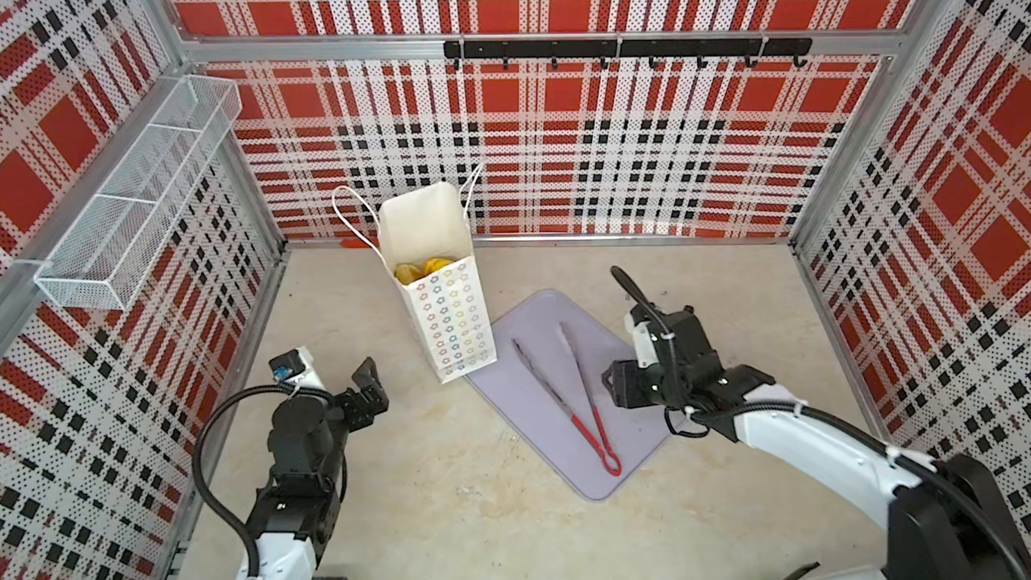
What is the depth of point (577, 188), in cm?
119.8
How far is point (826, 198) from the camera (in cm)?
113.7
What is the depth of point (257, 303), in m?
1.191
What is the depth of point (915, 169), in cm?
92.1
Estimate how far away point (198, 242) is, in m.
0.990
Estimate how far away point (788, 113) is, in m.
1.038
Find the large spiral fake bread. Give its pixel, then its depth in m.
(409, 273), 0.975 m
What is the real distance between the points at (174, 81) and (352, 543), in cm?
77.8
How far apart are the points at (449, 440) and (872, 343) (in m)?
0.805
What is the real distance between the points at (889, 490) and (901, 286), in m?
0.645
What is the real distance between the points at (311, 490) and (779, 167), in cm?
104.4
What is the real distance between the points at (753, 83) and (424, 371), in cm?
78.5
